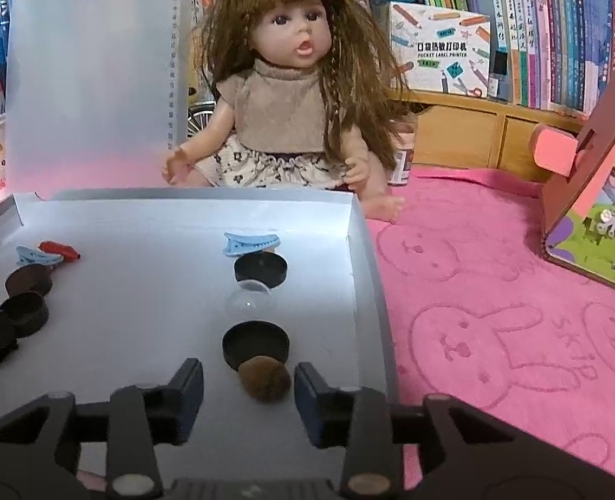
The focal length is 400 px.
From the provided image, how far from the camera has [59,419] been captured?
0.065m

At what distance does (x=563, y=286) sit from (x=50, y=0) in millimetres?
566

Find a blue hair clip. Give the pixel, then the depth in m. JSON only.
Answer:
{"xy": [251, 242], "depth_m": 0.272}

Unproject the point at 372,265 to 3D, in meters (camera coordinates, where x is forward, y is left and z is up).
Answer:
(0.218, -0.035, -0.008)

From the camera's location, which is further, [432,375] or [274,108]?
[274,108]

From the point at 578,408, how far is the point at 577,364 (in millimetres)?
36

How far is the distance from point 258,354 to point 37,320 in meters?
0.134

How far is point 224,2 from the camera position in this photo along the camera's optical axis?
0.286 metres

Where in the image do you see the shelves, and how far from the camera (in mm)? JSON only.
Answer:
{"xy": [453, 132], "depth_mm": 417}

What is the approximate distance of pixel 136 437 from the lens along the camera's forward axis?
0.064m

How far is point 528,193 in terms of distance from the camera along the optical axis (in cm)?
40.4

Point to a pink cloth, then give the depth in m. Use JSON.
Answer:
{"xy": [502, 317], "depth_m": 0.236}

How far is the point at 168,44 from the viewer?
1.110 ft

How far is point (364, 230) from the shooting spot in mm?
251

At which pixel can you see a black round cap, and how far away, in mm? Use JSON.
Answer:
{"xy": [255, 343], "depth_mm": 198}

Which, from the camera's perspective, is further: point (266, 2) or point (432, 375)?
point (266, 2)

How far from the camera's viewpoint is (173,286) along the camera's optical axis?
24.1cm

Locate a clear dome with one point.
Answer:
(248,302)

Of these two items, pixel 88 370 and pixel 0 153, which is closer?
pixel 88 370

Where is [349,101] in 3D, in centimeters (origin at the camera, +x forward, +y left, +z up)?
(33.3, -3.9, 12.8)

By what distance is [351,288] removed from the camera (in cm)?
24.9

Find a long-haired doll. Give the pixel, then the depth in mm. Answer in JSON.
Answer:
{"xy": [285, 89], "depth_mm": 332}

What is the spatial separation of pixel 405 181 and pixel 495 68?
181mm
